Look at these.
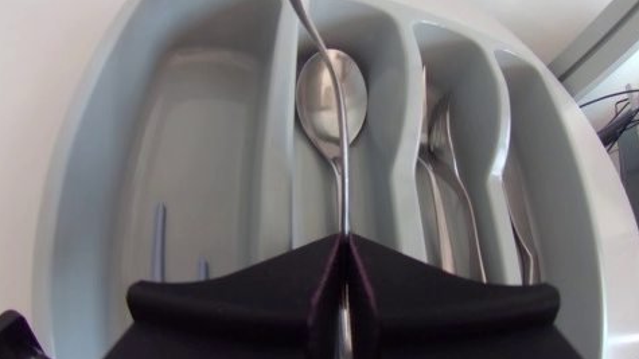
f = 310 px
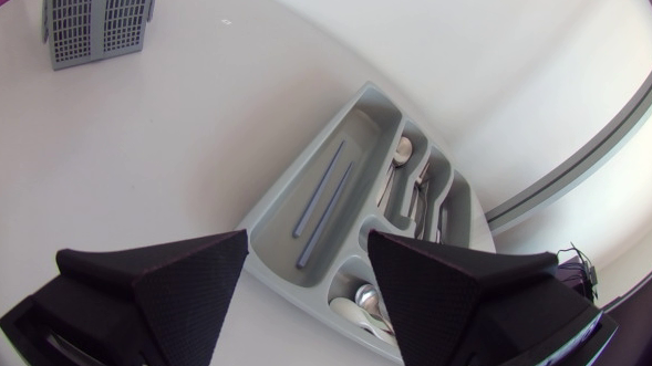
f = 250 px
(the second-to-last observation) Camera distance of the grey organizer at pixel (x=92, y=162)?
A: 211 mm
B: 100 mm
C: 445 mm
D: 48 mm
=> B
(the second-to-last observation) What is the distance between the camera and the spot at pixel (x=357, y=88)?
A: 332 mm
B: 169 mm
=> B
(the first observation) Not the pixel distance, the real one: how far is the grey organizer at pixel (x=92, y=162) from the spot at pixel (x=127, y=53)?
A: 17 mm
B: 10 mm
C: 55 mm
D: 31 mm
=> C
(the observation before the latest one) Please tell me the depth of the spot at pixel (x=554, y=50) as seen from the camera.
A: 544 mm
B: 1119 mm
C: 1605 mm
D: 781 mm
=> A
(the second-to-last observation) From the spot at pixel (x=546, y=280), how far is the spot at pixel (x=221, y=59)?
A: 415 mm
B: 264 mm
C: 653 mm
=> B
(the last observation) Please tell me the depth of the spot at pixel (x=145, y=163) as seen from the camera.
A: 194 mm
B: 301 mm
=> A
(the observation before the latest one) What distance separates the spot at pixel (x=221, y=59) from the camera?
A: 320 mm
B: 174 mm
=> B
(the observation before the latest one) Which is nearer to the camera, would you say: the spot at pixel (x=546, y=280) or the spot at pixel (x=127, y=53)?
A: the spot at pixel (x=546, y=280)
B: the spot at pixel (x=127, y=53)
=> B
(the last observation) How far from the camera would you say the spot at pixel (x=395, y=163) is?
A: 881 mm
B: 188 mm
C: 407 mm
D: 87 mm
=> C
